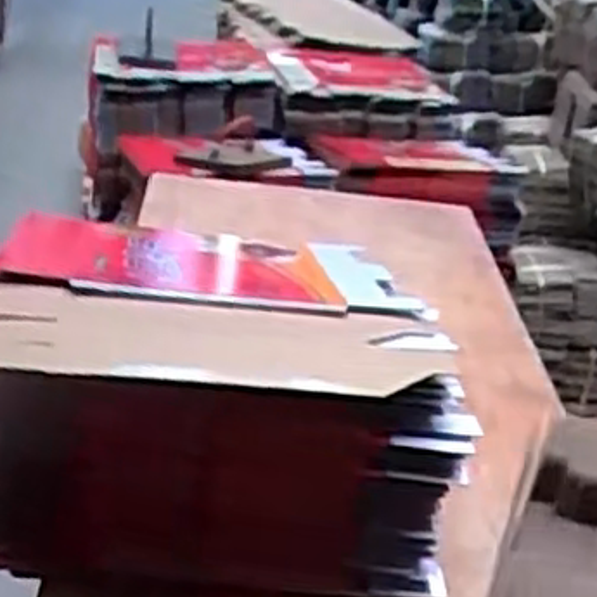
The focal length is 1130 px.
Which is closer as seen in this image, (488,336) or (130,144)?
(488,336)

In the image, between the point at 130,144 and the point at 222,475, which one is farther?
the point at 130,144

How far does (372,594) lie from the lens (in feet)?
3.458

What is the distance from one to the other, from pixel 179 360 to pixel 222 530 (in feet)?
0.680

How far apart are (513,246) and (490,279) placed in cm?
91.6

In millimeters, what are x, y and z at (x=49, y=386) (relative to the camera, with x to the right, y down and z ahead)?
(-213, 75, 949)

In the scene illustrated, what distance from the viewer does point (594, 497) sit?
529 millimetres

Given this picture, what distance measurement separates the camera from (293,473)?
1.010 metres

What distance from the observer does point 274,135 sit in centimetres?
277.1

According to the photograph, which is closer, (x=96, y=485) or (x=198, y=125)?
(x=96, y=485)

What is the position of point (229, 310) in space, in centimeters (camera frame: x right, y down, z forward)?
(-6.5, 1.1, 105.1)

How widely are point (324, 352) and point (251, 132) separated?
1.741 metres

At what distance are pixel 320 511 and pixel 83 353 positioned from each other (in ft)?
0.930

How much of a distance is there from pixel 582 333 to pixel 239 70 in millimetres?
1081

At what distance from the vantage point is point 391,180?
242.8 cm

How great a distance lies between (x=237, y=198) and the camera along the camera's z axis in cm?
205.5

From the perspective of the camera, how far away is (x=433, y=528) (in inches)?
40.93

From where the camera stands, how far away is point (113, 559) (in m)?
1.014

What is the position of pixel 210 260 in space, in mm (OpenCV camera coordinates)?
(-102, -44, 1294)

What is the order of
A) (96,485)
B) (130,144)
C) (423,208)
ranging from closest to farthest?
(96,485)
(423,208)
(130,144)

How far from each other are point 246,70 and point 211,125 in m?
0.211

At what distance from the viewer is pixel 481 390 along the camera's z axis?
1.488m

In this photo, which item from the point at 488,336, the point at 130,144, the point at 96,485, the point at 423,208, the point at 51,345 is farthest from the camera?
the point at 130,144
